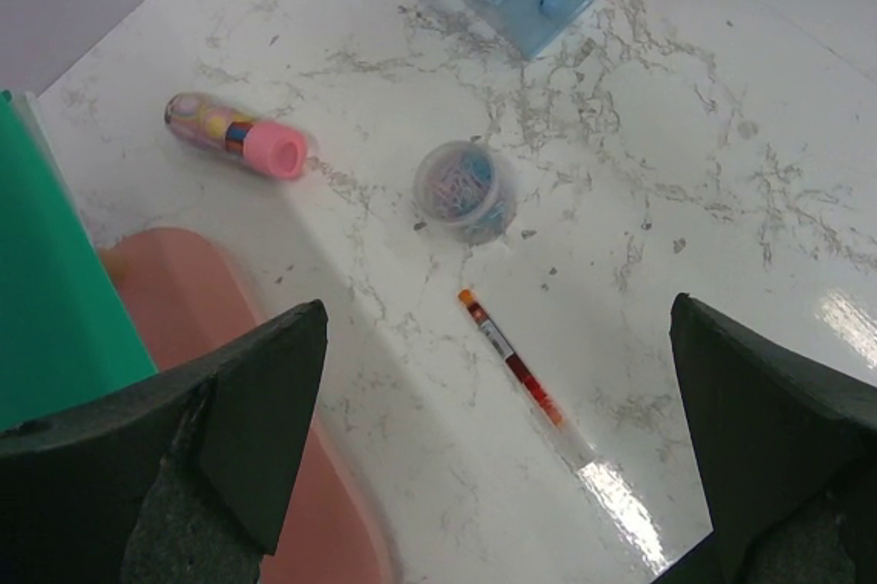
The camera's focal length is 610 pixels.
[INFO] fingertips to the pen at pixel column 577, row 453 along approach axis: 5.7 centimetres.
[INFO] TCP lateral offset to the pen at pixel column 577, row 453: Right: 4.9 centimetres.
[INFO] end effector approach distance the pink glue-stick tube at pixel column 272, row 148: 27.2 centimetres.
[INFO] the pink glue-stick tube at pixel column 272, row 148 left or right of hand: Left.
